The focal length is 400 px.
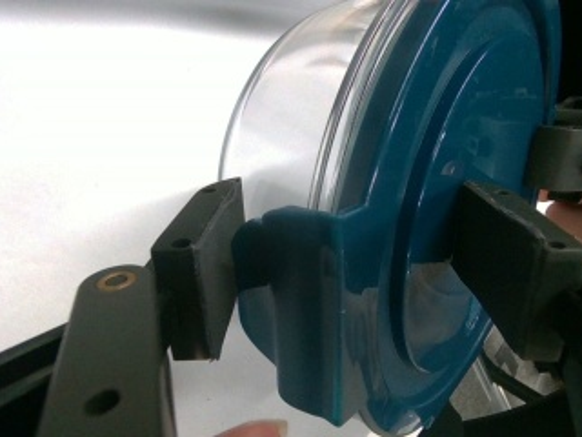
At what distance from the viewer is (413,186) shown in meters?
0.089

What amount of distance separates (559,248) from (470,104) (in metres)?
0.042

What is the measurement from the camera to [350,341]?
87 mm

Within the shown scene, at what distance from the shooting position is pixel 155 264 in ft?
0.260

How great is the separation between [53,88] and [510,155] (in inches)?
6.97

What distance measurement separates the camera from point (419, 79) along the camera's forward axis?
0.270ft

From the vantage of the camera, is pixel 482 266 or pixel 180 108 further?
pixel 180 108

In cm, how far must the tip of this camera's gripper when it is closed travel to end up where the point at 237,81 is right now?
14.5

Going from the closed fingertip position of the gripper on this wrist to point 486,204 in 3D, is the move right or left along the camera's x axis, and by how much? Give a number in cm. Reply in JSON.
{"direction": "right", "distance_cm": 3.3}

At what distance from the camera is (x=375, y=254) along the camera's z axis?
8.7 centimetres

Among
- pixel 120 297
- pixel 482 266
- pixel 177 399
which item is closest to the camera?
pixel 120 297

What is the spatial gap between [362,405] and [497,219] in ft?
0.183

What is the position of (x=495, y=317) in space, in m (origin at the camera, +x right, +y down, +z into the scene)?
(0.048, 0.023, 0.088)

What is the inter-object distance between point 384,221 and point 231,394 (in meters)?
0.113

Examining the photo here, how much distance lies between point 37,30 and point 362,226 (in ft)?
0.543

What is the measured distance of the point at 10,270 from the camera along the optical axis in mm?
135

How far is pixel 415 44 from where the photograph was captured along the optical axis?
81 millimetres

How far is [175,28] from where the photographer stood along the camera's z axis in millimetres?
211

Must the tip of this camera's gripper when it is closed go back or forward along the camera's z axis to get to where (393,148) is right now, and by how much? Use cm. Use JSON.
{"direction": "back", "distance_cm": 2.4}

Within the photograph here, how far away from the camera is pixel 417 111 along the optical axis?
8.5 cm

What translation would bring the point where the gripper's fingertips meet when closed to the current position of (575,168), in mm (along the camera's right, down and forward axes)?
(91, -14, 29)

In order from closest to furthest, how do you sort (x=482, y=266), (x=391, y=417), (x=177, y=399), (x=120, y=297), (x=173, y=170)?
(x=120, y=297) → (x=482, y=266) → (x=391, y=417) → (x=177, y=399) → (x=173, y=170)

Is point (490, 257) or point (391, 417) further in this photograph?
point (391, 417)

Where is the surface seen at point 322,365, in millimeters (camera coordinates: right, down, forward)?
(7, 33, 87)

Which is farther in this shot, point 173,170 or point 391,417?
point 173,170

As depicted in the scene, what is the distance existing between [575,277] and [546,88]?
0.373 ft

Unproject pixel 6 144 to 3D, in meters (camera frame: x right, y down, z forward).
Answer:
(-0.100, -0.026, 0.148)
